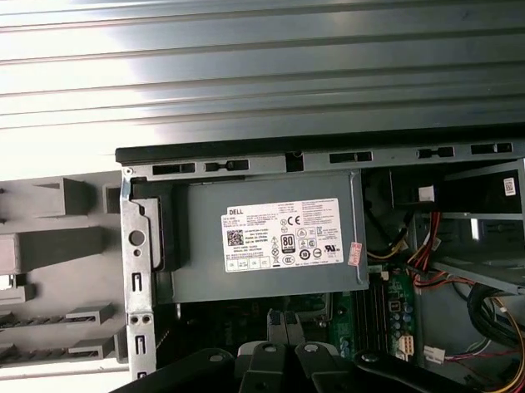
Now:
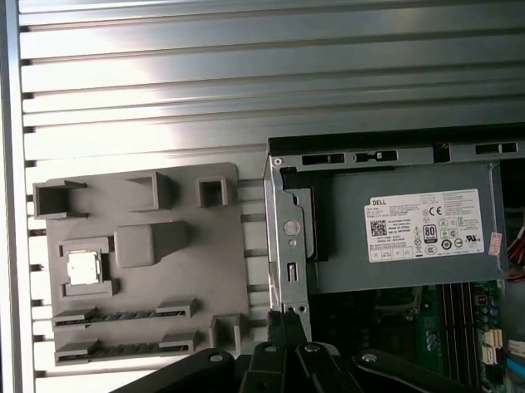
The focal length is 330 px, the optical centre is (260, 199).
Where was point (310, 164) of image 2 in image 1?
[161, 174]
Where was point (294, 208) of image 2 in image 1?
[141, 219]
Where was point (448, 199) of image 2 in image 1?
[307, 209]
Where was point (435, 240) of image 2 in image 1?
[293, 250]
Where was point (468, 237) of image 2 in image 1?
[326, 247]
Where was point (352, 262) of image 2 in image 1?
[208, 271]
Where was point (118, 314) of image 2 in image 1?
[32, 319]
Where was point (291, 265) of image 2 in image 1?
[136, 275]
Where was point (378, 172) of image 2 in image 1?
[236, 181]
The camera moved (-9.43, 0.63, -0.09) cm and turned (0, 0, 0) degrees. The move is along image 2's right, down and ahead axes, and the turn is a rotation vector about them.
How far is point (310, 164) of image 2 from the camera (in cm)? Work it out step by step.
In image 1: (161, 174)
Lens distortion: small
Without the rotation = (161, 174) rotated by (0, 0, 0) degrees = (161, 174)
Disparity in x = 161 - 310 = -149 px
Pixels from centre = 161 - 260 = -99 px
Depth = (focal length * move right - pixels from centre * move ahead) / disparity = (330 * (-9.43) - (-99) * (-0.09)) / (-149) = (-3111.9 - 8.91) / (-149) = -3120.81 / (-149) = 20.9 cm
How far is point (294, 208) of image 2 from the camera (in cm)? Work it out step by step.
In image 1: (141, 219)
Lens distortion: small
Without the rotation = (141, 219) rotated by (0, 0, 0) degrees = (141, 219)
Disparity in x = 141 - 294 = -153 px
Pixels from centre = 141 - 260 = -119 px
Depth = (focal length * move right - pixels from centre * move ahead) / disparity = (330 * (-9.43) - (-119) * (-0.09)) / (-153) = (-3111.9 - 10.71) / (-153) = -3122.61 / (-153) = 20.4 cm
